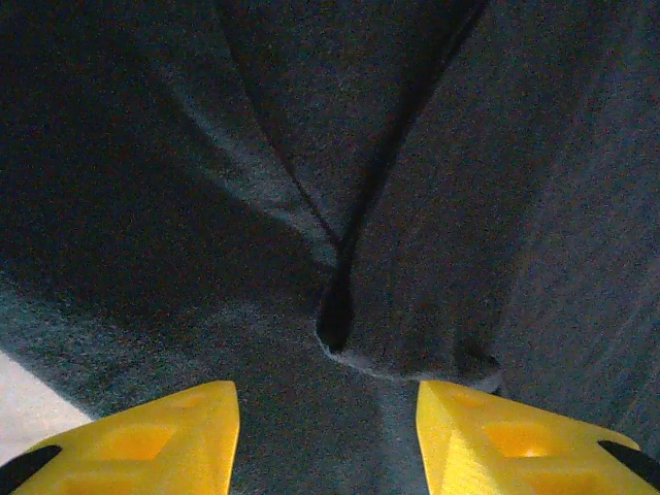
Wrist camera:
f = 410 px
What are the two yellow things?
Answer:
Gripper fingers
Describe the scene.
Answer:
Dark, wrinkled fabric fills most of the view, with folds running down toward the middle. Two yellow gripper fingers reach in from the bottom edge. A small patch of pale surface shows at the lower left.
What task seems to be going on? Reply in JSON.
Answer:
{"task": "handling or folding dark fabric"}
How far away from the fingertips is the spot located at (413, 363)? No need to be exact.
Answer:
About 7 cm
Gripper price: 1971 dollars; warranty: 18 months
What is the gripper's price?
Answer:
The gripper's price is 1971 dollars.
